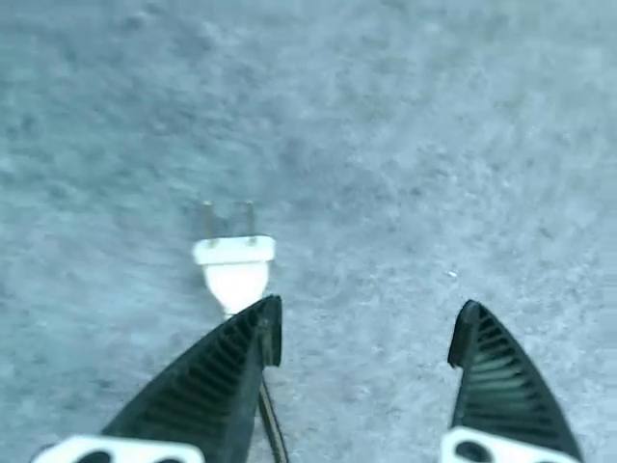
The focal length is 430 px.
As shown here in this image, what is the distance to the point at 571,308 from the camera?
0.539 ft

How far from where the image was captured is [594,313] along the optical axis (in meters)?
0.17

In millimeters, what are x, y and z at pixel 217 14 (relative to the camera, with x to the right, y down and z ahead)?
(-28, -61, 122)

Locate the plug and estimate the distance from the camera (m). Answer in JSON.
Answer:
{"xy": [233, 265], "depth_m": 0.140}

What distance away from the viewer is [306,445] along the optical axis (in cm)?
16.7

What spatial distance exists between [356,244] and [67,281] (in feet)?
0.31

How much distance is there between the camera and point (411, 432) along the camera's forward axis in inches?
6.73

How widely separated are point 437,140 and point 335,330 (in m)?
0.07

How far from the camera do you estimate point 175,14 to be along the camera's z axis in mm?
121

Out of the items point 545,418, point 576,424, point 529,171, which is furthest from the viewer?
point 576,424

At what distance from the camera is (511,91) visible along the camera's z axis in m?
0.14

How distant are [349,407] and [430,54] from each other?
0.13 metres

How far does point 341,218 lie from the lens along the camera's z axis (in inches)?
5.66

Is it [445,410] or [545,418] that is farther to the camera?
[445,410]

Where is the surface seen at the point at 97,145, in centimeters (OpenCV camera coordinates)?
(-6.5, -2.6, 12.8)

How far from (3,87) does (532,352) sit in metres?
0.20

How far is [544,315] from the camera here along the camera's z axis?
0.16 meters
